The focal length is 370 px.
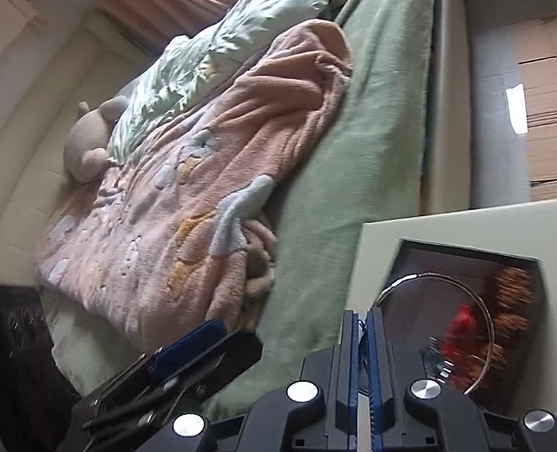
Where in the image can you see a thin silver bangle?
(436, 329)

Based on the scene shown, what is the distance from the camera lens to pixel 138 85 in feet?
5.085

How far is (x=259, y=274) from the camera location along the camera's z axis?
0.441m

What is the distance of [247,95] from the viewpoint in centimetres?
56.7

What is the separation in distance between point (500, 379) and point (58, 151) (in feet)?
7.716

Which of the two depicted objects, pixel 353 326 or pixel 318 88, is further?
pixel 318 88

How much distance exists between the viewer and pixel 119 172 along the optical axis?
130.5cm

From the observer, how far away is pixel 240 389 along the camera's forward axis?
38.7 cm

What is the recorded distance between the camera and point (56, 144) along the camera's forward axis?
1915 mm

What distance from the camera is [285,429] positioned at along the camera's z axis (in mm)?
68

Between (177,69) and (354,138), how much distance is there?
93.4 centimetres

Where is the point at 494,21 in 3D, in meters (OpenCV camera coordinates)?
(0.737, -0.756, 1.013)

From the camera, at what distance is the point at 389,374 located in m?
0.083

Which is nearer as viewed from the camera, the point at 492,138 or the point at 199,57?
the point at 492,138

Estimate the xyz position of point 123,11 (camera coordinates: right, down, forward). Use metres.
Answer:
(-1.081, -1.343, 1.942)

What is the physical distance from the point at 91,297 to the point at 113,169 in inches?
25.89

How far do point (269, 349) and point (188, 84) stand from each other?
0.947 meters

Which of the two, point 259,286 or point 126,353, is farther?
point 126,353
